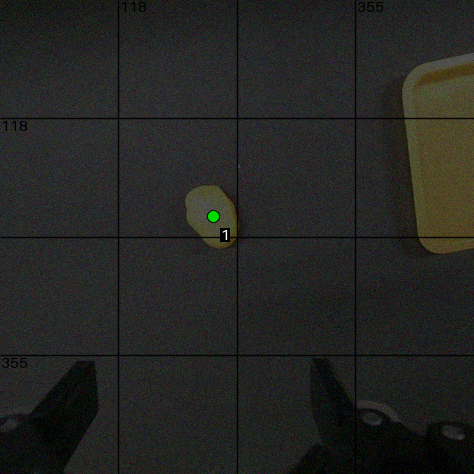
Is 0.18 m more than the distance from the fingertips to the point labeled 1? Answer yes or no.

no

